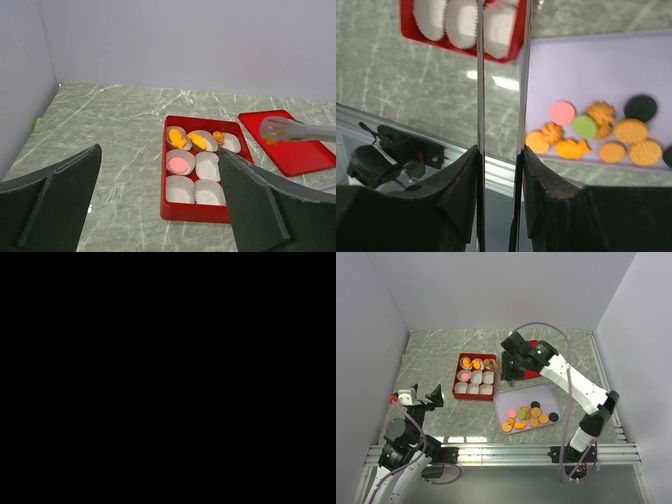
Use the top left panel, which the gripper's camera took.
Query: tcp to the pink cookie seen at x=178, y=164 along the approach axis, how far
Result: 16.3 centimetres along the approach axis.
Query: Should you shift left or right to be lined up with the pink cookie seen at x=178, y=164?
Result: Right, that's it.
